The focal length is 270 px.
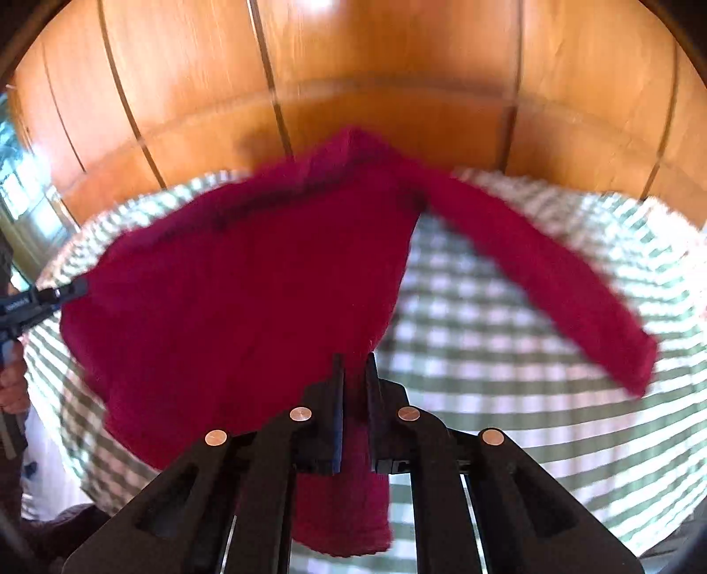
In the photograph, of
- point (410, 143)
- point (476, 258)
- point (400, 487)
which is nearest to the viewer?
point (400, 487)

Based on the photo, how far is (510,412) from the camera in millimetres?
191

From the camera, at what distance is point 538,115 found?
30.6 centimetres

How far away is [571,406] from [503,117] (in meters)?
0.432

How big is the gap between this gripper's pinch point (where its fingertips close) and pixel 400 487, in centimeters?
10.7

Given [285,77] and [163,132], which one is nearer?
[285,77]

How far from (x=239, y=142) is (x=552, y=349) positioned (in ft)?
1.976

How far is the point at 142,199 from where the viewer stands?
532 millimetres

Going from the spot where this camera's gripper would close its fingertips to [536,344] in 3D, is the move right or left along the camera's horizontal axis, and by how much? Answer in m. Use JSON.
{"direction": "right", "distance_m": 0.175}

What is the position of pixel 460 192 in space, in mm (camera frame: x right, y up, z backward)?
(119, 117, -277)

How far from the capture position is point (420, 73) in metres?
0.309

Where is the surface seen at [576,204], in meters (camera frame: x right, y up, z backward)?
(0.376, 0.157, -0.333)

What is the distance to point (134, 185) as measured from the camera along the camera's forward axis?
1.802 ft

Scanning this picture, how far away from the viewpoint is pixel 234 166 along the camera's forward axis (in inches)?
19.75

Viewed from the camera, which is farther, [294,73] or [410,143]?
[410,143]

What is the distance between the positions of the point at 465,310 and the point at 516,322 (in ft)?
0.182

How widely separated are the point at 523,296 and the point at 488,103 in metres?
0.321

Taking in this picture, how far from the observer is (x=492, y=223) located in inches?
9.71

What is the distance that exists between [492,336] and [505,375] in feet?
0.134

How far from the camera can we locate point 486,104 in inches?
12.83

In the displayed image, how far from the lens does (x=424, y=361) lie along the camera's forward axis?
23.1 cm

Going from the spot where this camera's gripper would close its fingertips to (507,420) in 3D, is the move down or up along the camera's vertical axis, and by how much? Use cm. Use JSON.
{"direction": "down", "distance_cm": 6.6}

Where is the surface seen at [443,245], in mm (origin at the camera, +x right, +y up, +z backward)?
(101, 59, -296)

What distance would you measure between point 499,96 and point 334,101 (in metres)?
0.270

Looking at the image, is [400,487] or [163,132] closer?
[400,487]

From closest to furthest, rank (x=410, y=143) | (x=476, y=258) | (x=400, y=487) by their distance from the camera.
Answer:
(x=400, y=487), (x=476, y=258), (x=410, y=143)

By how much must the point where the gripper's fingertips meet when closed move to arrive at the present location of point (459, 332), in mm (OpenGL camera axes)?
(98, 3, -114)
